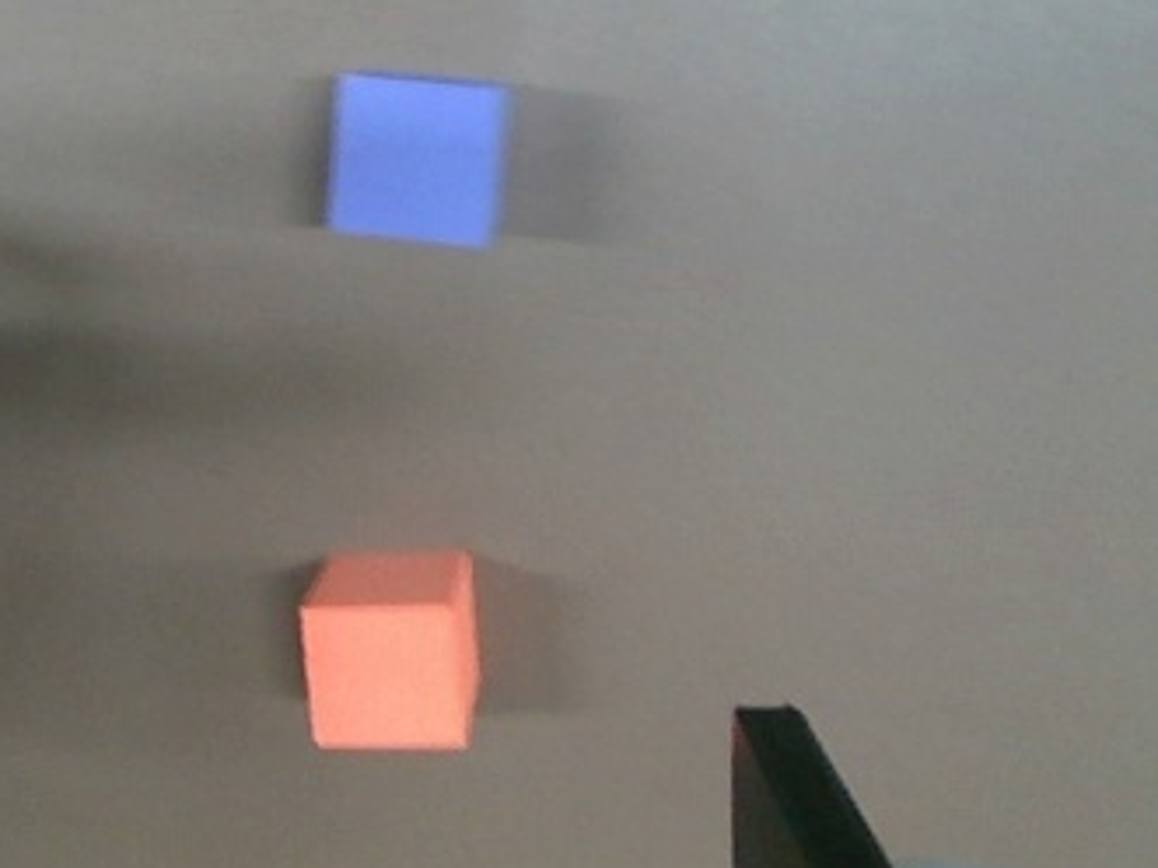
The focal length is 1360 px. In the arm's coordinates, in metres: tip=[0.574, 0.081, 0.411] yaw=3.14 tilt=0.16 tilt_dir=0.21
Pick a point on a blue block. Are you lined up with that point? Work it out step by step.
Blue block: at (421, 141)
Where the gripper would land: (547, 237)
Gap right in the picture ≈ -0.043 m
Gap up in the picture ≈ 0.045 m
Picture right, in the arm's axes = (cos(yaw), sin(yaw)) = (cos(3.14), sin(3.14)) = (-1.000, 0.002)
Picture up, in the arm's axes = (-sin(yaw), cos(yaw)) = (-0.002, -1.000)
Move = gap right · picture right + gap up · picture up = -0.043 · (-1.000, 0.002) + 0.045 · (-0.002, -1.000) = (0.043, -0.045) m
Target = tip + move = (0.574, 0.081) + (0.043, -0.045) = (0.617, 0.036) m
Distance to move = √(0.043² + (-0.045)²) = 0.062 m
Lined up (within 0.02 m)? 0.062 ≥ 0.02, so no
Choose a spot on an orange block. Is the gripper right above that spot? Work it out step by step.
Orange block: at (390, 621)
Where the gripper would land: (547, 237)
Gap right in the picture ≈ -0.058 m
Gap up in the picture ≈ -0.146 m
Picture right, in the arm's axes = (cos(yaw), sin(yaw)) = (cos(3.14), sin(3.14)) = (-1.000, 0.002)
Picture up, in the arm's axes = (-sin(yaw), cos(yaw)) = (-0.002, -1.000)
Move = gap right · picture right + gap up · picture up = -0.058 · (-1.000, 0.002) + (-0.146) · (-0.002, -1.000) = (0.058, 0.146) m
Target = tip + move = (0.574, 0.081) + (0.058, 0.146) = (0.632, 0.227) m
Distance to move = √(0.058² + 0.146²) = 0.157 m
Lined up (within 0.02 m)? 0.157 ≥ 0.02, so no
